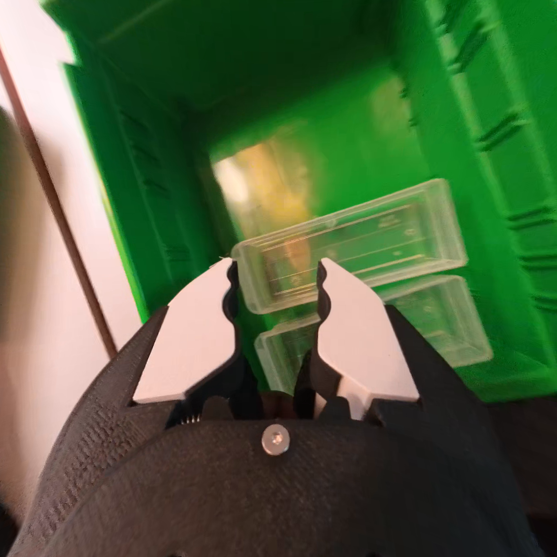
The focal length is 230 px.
depth check: the surface at 28,230 beyond the surface at 304,197? Write 1 for yes and 0 for no.
1
depth check: the surface at 106,74 beyond the surface at 14,349? Write 1 for yes and 0 for no.
0
Distance of the surface at 146,241 from the lens? Use inches. Tell me briefly.
Estimated at 5.4 inches.
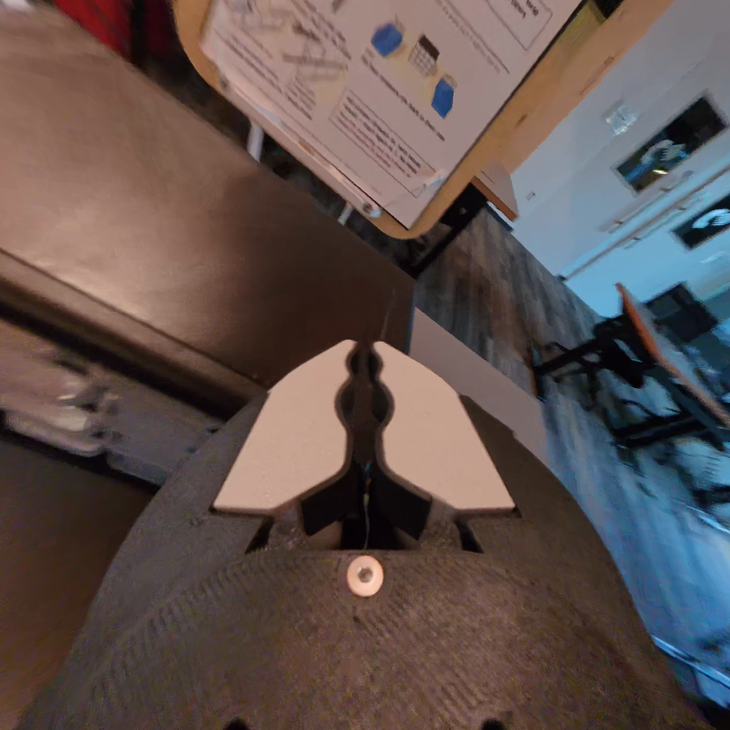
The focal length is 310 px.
depth check: the surface at 482,78 beyond the surface at 143,317? Write 1 for yes and 0 for no.
1
depth check: the surface at 714,565 beyond the surface at 276,104? Write 1 for yes and 0 for no.
1
Distance of the surface at 264,102 from the lens? Use inches. Tell me briefly.
Estimated at 13.2 inches.
